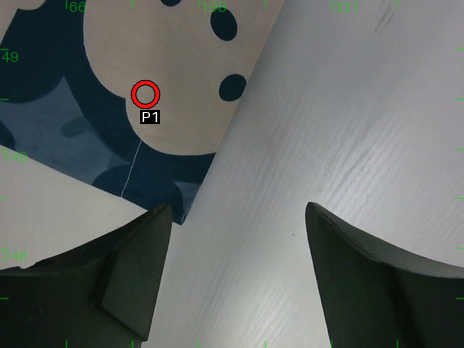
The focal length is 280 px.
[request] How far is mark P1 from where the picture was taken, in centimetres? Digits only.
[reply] 17.3
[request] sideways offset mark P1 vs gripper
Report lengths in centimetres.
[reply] left: 5.7
